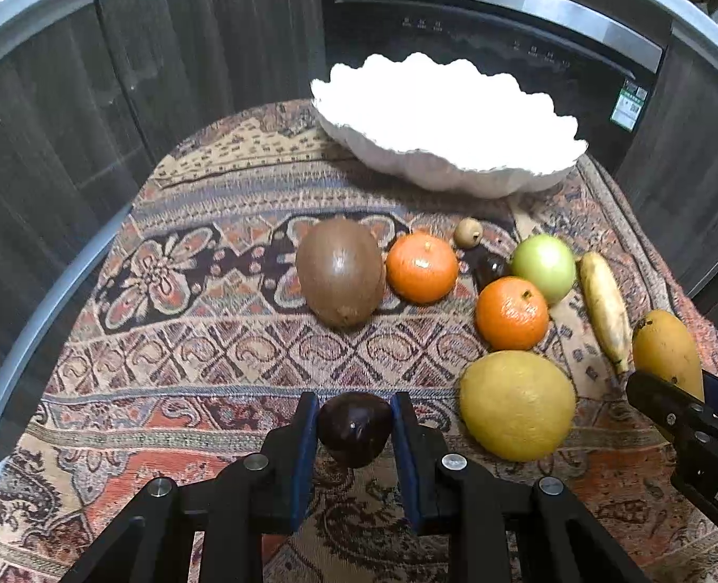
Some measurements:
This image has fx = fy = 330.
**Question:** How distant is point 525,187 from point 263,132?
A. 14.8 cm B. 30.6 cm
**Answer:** B

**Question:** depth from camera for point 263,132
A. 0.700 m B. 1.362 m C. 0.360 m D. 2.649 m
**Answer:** C

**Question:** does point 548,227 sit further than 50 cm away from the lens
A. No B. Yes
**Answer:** A

